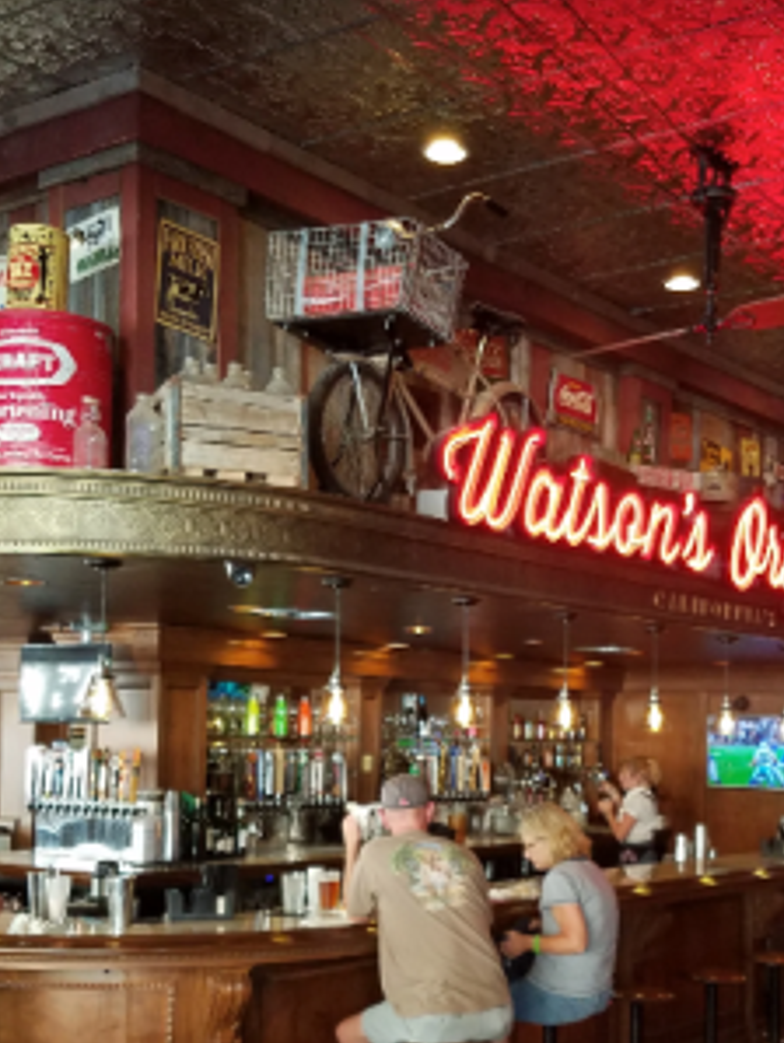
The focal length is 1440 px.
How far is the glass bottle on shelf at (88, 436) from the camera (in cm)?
582.4
